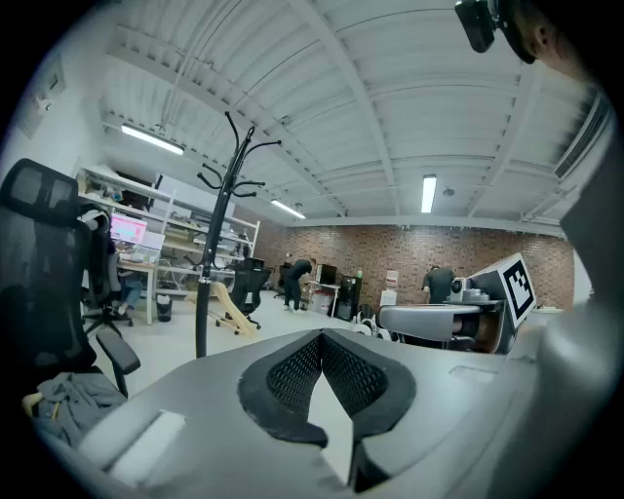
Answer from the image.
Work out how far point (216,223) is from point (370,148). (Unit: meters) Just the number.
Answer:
2.14
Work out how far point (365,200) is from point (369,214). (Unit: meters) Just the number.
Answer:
0.56
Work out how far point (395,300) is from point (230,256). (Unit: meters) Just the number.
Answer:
3.43
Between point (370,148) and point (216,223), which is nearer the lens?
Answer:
point (216,223)
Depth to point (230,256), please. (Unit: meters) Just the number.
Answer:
2.79
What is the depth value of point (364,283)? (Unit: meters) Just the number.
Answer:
3.36
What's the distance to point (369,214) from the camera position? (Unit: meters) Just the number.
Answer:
3.59
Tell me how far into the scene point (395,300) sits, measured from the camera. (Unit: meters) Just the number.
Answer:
2.63
